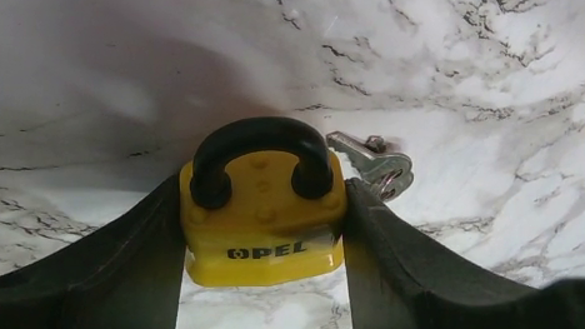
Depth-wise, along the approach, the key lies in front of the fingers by 2.2 cm.
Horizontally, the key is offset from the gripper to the right.
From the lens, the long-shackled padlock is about 13.2 cm away.
